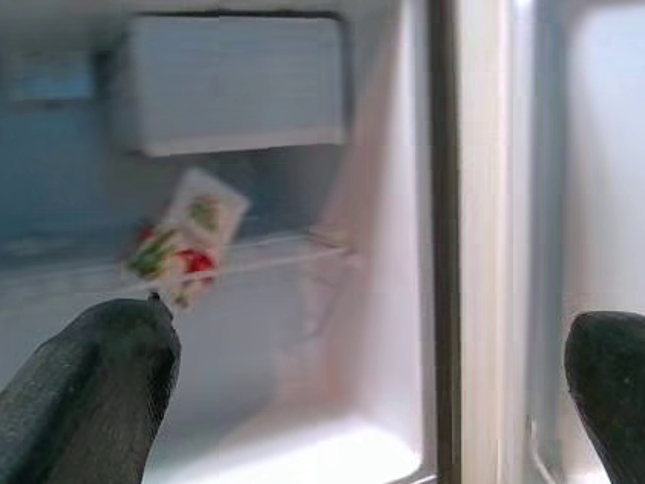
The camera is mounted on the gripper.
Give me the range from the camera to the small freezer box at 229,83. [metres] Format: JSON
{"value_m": 0.528}
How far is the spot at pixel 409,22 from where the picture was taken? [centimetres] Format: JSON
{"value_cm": 47.9}
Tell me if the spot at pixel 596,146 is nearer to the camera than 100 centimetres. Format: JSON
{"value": true}
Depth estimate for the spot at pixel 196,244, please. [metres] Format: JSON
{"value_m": 0.568}
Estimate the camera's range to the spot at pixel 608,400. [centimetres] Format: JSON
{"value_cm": 8.8}
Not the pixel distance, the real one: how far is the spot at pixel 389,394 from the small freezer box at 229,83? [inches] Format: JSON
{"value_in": 12.5}
